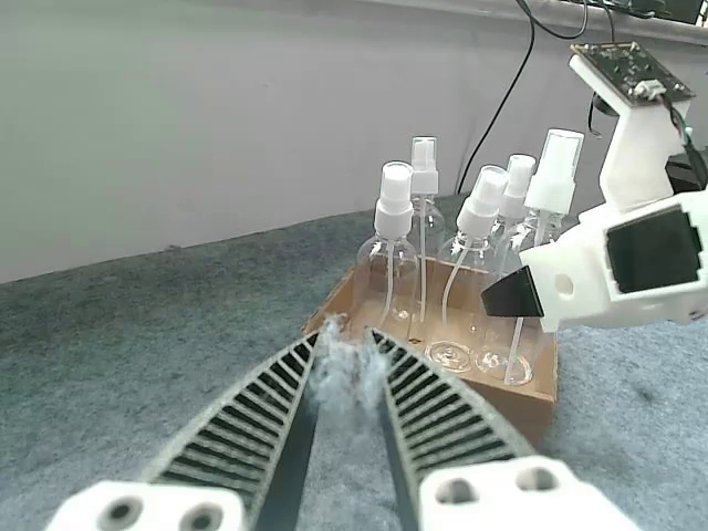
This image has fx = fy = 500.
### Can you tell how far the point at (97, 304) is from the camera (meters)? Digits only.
0.433

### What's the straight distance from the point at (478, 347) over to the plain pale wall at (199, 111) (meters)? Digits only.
0.349

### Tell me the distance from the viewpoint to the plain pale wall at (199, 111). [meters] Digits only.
0.498

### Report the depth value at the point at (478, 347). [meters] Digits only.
0.415

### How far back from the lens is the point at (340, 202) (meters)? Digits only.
0.649

